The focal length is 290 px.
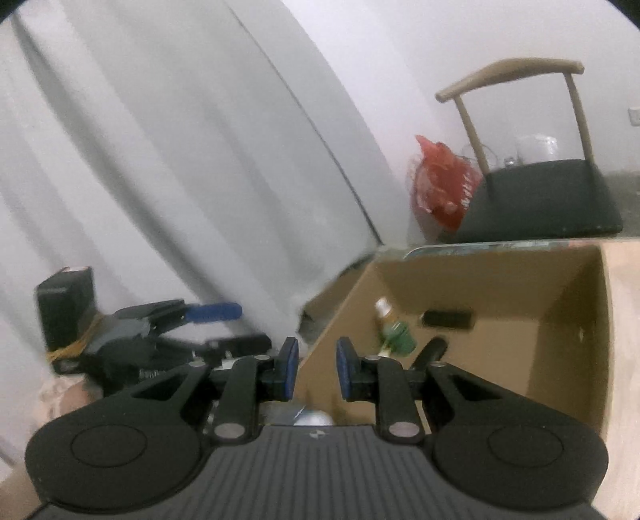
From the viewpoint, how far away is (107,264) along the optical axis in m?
0.814

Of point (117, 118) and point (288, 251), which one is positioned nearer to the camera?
point (117, 118)

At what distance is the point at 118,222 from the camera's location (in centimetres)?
80.4

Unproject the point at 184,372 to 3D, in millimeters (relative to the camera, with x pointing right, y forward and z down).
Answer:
(-40, 82, 30)

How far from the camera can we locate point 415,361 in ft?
1.155

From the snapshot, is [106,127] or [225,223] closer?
[106,127]

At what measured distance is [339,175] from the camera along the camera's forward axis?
1.326 metres

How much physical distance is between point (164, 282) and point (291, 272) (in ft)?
1.805

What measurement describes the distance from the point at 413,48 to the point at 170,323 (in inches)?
62.40

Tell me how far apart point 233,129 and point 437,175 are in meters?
0.816

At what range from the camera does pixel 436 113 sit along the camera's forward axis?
4.341ft

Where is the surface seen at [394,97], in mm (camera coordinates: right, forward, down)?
(355, 1132, -796)

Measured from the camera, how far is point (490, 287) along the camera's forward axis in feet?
1.016

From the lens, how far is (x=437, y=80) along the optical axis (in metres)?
1.174

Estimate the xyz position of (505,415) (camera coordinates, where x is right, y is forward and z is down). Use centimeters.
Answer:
(4.6, 5.5, 3.4)

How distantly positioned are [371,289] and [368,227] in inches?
43.55

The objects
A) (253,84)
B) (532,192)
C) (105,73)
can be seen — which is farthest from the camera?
(253,84)

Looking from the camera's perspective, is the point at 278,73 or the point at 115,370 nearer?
the point at 115,370

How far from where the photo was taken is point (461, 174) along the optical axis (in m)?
1.028

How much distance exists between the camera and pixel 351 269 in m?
1.360

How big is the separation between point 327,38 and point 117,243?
1086 mm

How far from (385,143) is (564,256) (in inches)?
40.56

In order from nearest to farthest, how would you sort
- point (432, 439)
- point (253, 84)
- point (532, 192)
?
point (432, 439)
point (532, 192)
point (253, 84)
